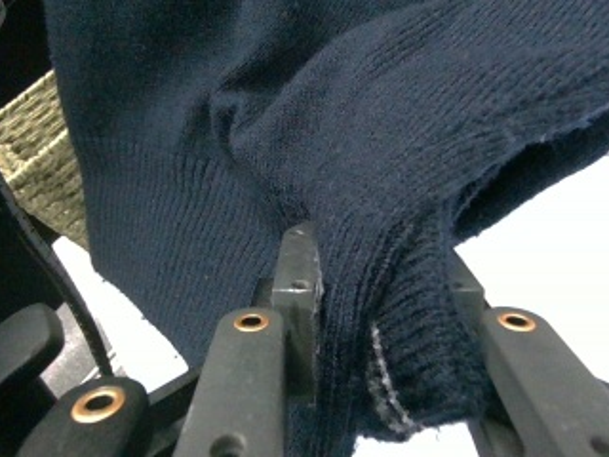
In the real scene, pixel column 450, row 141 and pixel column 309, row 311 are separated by 4.0 centimeters, point to point.
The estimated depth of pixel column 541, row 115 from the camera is 7.1 centimeters.
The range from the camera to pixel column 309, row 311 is 7.3 centimeters.
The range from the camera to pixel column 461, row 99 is 7.7 centimeters.
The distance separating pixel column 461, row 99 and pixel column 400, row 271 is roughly 3.5 centimeters.
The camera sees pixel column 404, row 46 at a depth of 9.2 centimeters.
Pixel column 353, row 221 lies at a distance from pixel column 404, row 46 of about 4.4 centimeters.
